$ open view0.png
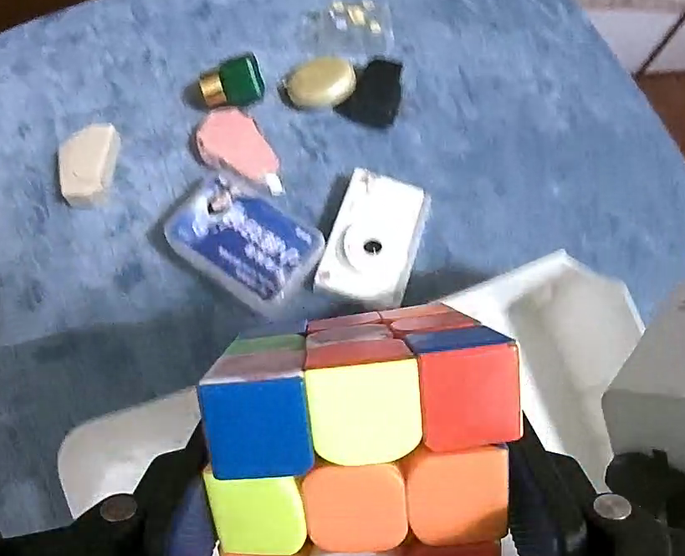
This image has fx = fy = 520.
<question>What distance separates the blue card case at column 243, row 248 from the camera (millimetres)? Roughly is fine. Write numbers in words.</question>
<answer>Three hundred five millimetres.</answer>
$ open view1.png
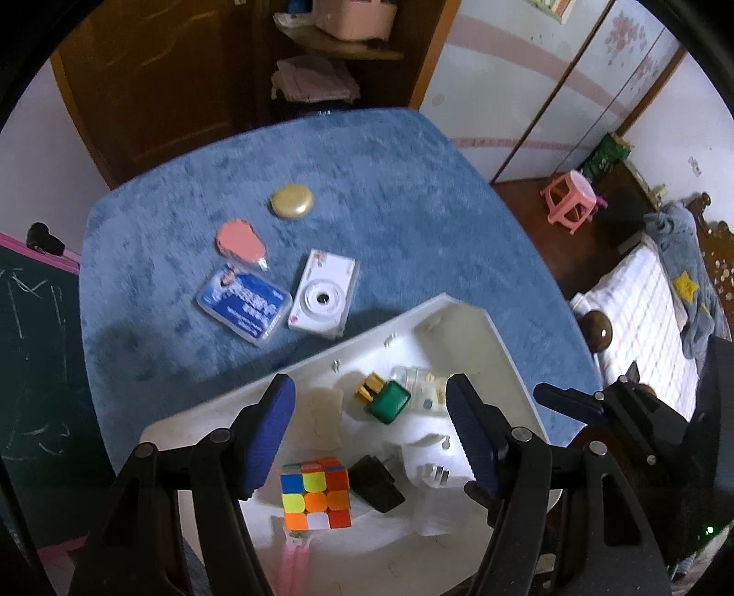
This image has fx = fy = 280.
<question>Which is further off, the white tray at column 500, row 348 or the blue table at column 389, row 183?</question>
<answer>The blue table.</answer>
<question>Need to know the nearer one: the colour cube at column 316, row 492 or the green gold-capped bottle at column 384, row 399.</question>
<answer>The colour cube.</answer>
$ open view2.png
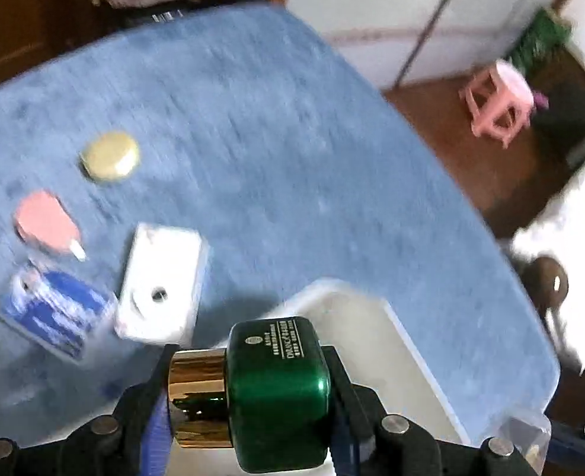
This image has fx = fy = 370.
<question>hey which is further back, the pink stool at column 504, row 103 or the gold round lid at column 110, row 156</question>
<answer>The pink stool.</answer>
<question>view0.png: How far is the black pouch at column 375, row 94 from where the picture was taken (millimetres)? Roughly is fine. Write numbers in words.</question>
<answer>Three hundred sixty-nine millimetres.</answer>
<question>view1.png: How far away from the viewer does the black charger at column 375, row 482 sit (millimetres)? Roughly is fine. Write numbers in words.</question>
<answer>Two hundred twenty-four millimetres.</answer>
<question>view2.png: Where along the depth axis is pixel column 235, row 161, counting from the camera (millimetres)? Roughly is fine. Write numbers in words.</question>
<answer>Three hundred thirty-six millimetres.</answer>
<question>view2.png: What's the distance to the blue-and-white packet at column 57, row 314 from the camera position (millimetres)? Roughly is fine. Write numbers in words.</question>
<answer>Two hundred twelve millimetres.</answer>
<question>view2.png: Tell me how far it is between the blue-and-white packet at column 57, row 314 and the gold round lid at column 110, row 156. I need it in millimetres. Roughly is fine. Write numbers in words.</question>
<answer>One hundred forty-nine millimetres.</answer>
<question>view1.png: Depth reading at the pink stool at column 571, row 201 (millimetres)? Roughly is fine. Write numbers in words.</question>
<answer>One thousand two hundred forty-nine millimetres.</answer>
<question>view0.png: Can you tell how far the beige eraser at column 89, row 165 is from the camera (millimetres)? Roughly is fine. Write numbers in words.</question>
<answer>Three hundred twenty-two millimetres.</answer>
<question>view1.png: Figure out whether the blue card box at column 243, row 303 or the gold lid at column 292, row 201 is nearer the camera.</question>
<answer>The blue card box.</answer>
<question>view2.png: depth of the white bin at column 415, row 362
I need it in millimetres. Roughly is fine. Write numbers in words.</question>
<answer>Two hundred nine millimetres.</answer>
